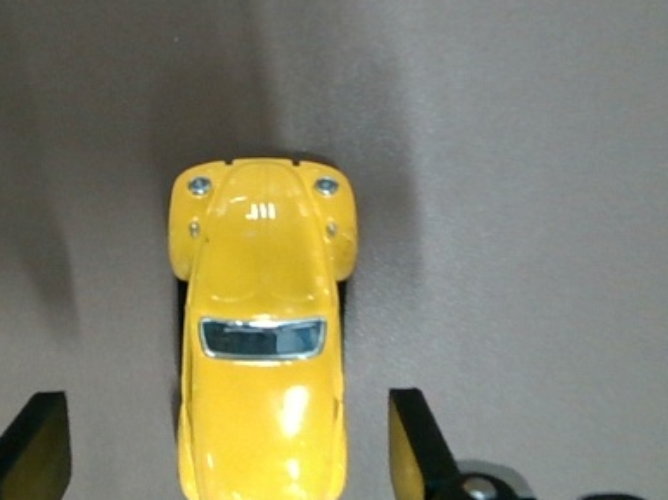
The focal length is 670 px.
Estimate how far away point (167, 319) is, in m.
0.184
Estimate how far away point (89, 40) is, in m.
0.167
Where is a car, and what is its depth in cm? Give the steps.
Position in the image: (256, 346)
Opposite edges: (182, 346), (341, 346)
Span in pixels = 341 - 182 = 159 px
Actual span ≈ 3.6 cm
Depth = focal length · actual span / span in pixels = 670 · 3.6 / 159 = 15.2 cm
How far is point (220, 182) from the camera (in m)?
0.154
